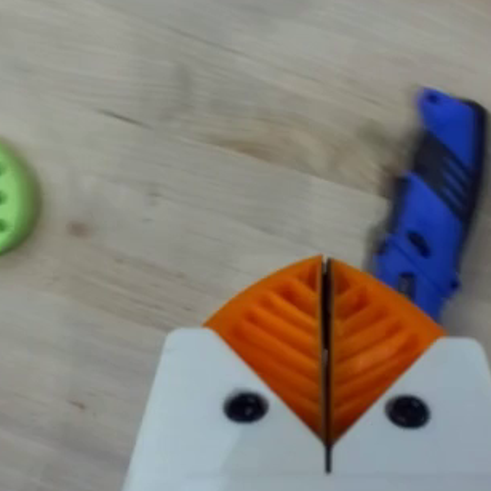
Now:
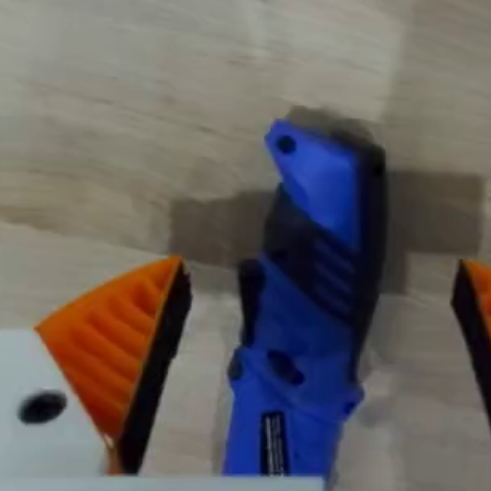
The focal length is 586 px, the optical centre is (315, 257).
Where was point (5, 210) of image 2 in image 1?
[237, 143]
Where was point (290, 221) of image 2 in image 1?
[431, 146]
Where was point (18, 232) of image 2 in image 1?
[241, 159]
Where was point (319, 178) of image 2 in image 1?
[451, 121]
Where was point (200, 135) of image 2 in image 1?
[371, 106]
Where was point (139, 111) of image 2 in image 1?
[336, 88]
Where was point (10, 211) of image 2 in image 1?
[239, 145]
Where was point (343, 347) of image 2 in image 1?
[452, 235]
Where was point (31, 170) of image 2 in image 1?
[260, 119]
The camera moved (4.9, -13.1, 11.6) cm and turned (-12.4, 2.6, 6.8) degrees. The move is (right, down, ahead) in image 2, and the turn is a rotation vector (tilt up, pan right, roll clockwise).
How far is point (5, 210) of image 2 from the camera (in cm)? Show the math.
Same point in image 1: (237, 143)
Lens distortion: small
With the camera's turn undone = (237, 143) rotated by (12.4, -2.6, -6.8) degrees = (182, 15)
Disparity in y = 15 - 210 = -195 px
Pixels from centre = 15 - 257 = -242 px
Depth = (focal length * move down - pixels from centre * move ahead) / disparity = (586 * (-13.1) - (-242) * 11.6) / (-195) = (-7676.6 - (-2807.2)) / (-195) = -4869.4 / (-195) = 25.0 cm
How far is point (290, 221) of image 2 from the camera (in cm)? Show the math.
Same point in image 1: (431, 146)
Lens distortion: small
With the camera's turn undone = (431, 146) rotated by (12.4, -2.6, -6.8) degrees = (388, -4)
Disparity in y = -4 - 221 = -225 px
Pixels from centre = -4 - 257 = -261 px
Depth = (focal length * move down - pixels from centre * move ahead) / disparity = (586 * (-13.1) - (-261) * 11.6) / (-225) = (-7676.6 - (-3027.6)) / (-225) = -4649 / (-225) = 20.7 cm
